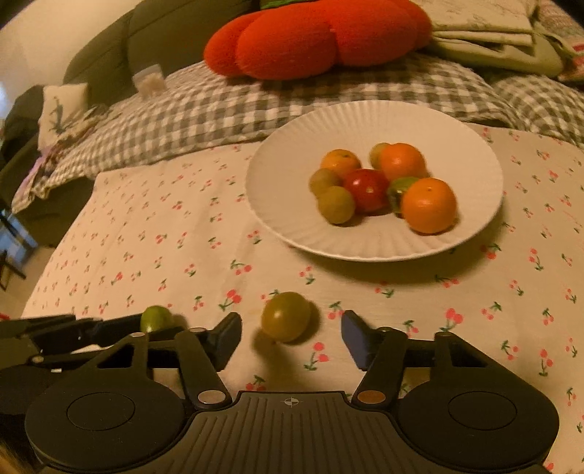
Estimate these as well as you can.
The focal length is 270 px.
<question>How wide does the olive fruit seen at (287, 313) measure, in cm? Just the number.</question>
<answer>2.8</answer>
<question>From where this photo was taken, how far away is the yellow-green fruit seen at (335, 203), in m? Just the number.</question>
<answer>0.178</answer>
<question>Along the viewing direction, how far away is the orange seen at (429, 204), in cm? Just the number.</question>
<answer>14.2</answer>
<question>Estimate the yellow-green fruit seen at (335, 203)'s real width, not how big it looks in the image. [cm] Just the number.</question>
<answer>2.4</answer>
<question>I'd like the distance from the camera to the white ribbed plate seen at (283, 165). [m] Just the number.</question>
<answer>0.239</answer>
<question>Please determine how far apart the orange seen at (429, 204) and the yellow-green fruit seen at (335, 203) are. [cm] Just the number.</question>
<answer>6.2</answer>
